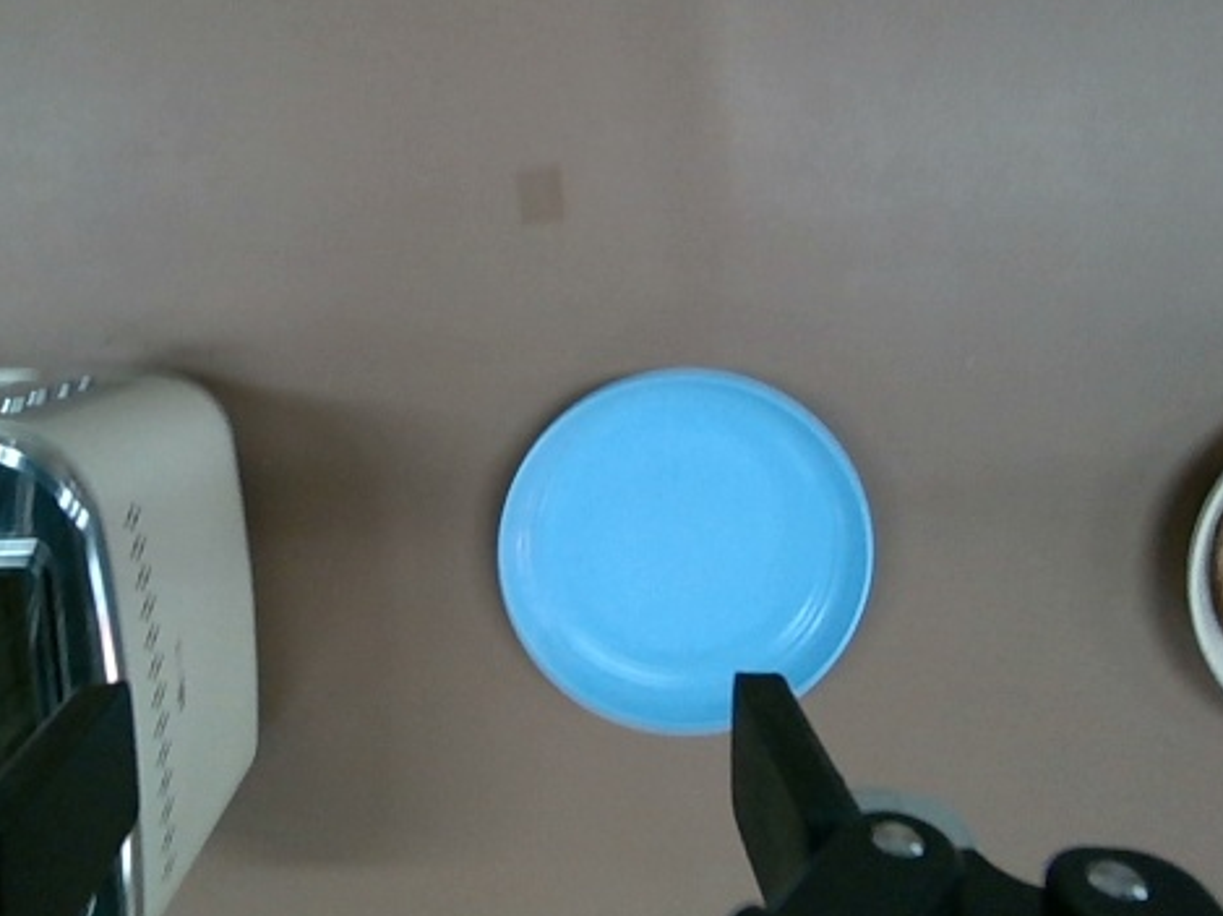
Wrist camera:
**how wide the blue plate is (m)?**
About 0.198 m

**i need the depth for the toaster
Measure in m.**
About 0.391 m

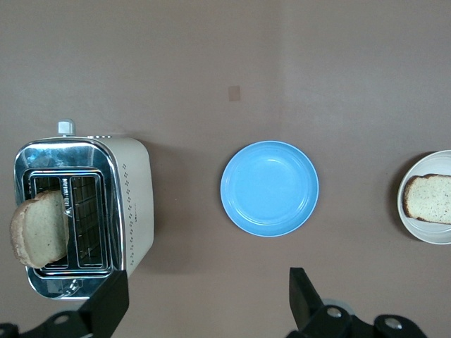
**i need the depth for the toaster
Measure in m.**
About 0.388 m

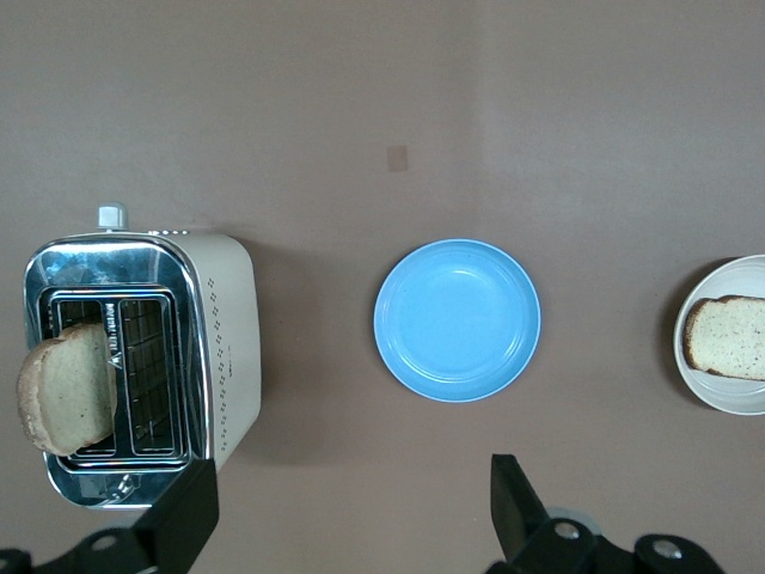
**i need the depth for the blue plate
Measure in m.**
About 0.564 m

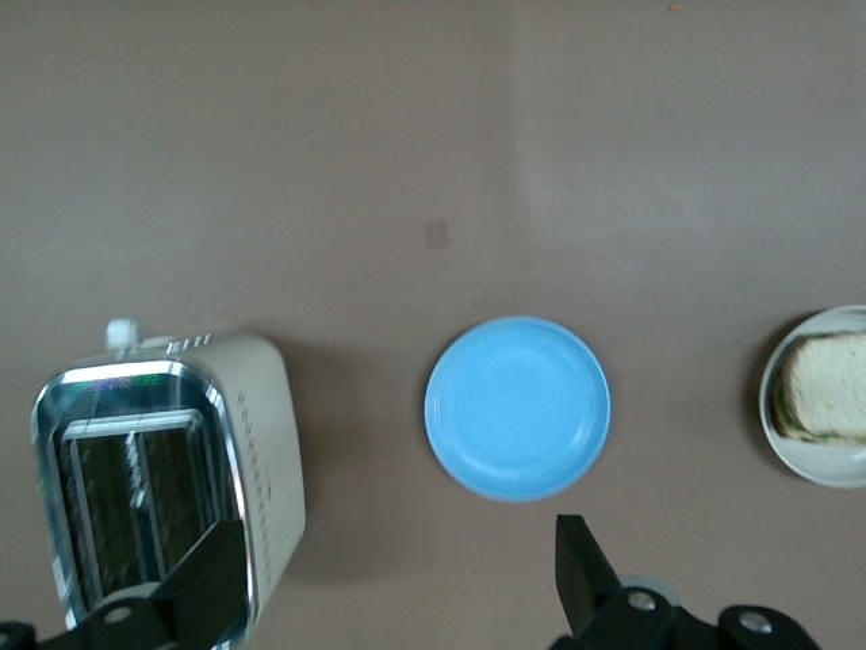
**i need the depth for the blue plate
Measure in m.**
About 0.571 m

